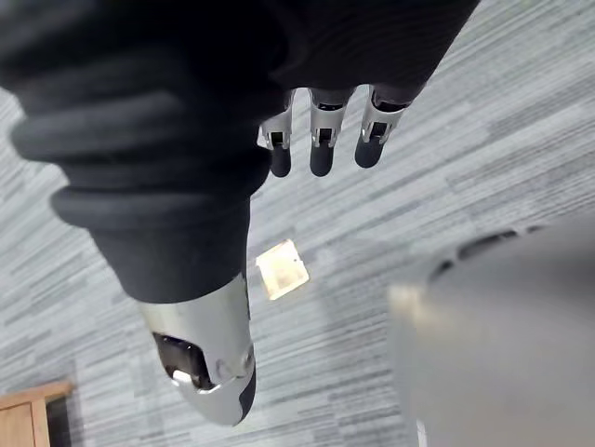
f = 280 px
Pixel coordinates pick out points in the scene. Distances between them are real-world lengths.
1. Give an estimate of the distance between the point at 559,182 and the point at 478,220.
Estimated: 13.8 cm.
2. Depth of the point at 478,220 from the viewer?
The point at 478,220 sits about 51.6 cm away.
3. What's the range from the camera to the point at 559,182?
Depth: 47.6 cm.
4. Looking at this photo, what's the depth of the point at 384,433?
The point at 384,433 sits about 51.0 cm away.
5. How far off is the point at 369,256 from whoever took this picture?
Depth: 58.4 cm.
